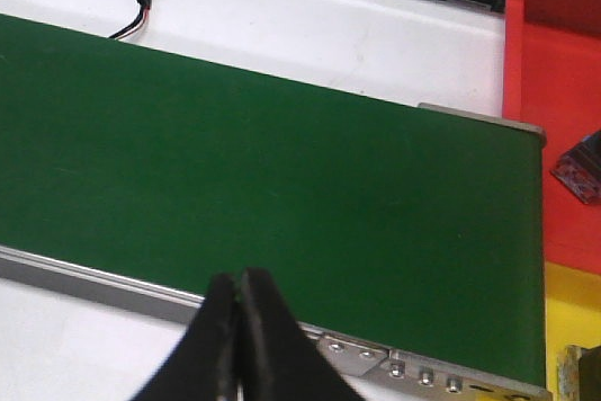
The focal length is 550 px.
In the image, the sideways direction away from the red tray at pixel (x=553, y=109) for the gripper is left.
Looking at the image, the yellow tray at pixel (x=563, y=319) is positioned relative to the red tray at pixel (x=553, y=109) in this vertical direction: down.
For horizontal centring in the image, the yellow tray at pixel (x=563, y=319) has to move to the left.
